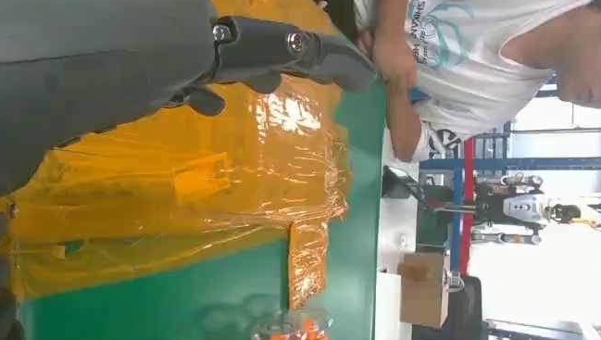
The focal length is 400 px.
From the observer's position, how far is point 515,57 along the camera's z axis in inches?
31.30

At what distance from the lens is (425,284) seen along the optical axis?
46.01 inches

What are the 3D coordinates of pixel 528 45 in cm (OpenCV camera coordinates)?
(42.9, -23.3, 77.2)

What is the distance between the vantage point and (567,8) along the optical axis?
727 mm

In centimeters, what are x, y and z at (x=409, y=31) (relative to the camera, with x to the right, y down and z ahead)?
(22.6, -28.8, 84.7)

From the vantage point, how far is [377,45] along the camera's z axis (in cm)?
84.5

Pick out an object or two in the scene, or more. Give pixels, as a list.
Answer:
- wrinkled sheet (194, 180)

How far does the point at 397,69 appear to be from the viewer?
2.811 feet

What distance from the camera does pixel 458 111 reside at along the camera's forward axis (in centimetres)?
90.2

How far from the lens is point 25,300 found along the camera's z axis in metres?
0.221

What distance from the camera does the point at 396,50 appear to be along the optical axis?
83.8cm
